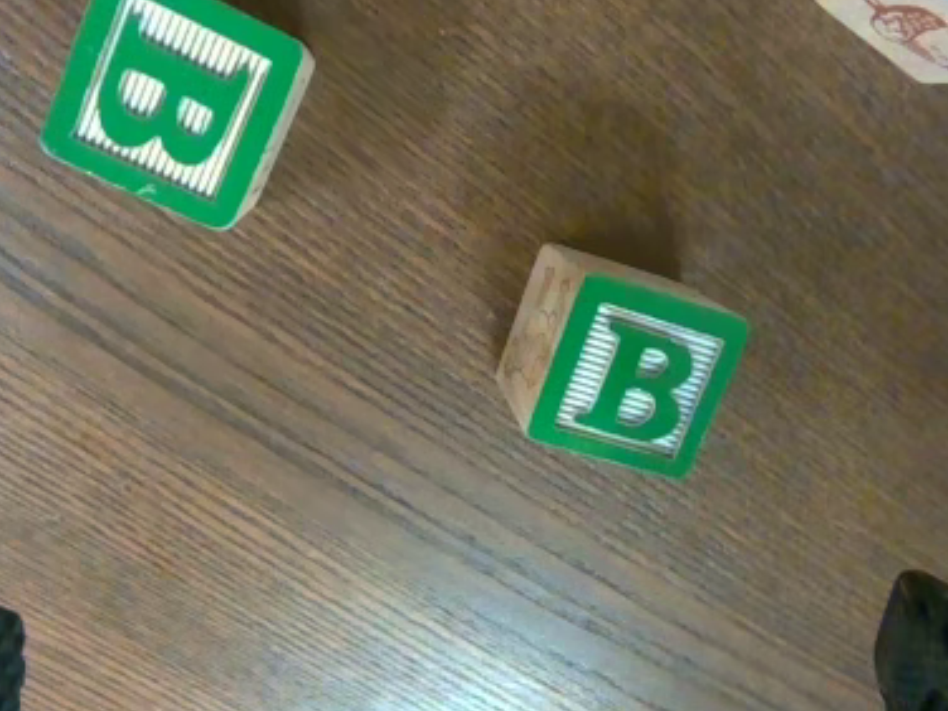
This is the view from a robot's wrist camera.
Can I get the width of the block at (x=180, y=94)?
around 31 mm
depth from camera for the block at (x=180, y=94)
around 118 mm
